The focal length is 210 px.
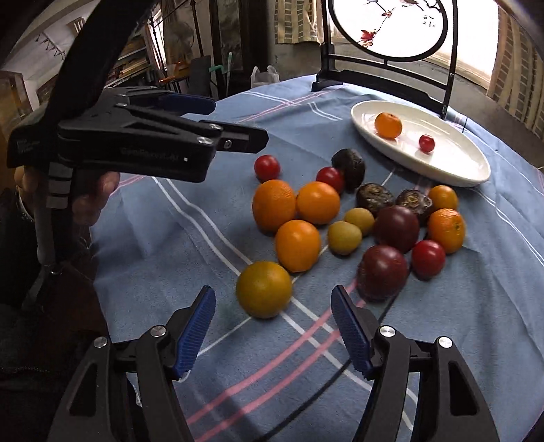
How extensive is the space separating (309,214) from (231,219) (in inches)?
3.01

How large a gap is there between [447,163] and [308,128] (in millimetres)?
233

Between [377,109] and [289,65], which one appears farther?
[289,65]

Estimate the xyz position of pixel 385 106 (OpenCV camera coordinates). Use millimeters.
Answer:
(221, -230, 336)

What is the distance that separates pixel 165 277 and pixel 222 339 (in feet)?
0.243

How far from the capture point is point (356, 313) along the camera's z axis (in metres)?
0.084

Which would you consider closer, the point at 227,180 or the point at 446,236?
the point at 446,236

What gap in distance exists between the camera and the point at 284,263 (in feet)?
0.510

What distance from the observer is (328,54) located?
1.479 feet

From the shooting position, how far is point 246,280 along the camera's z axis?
12.9 cm

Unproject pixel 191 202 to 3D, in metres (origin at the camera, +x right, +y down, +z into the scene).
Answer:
(-0.090, -0.021, 0.229)

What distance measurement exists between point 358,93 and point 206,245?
0.535 metres

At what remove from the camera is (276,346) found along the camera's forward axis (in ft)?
0.396

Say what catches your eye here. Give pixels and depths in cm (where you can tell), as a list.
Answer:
- black cable [323,387]
- yellow-orange fruit [264,288]: 12.4 cm

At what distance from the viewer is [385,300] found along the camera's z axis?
0.454 ft

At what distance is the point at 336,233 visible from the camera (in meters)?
0.162

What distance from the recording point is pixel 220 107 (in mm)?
436

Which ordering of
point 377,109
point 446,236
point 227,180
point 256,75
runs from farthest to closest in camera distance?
point 256,75 > point 377,109 > point 227,180 > point 446,236
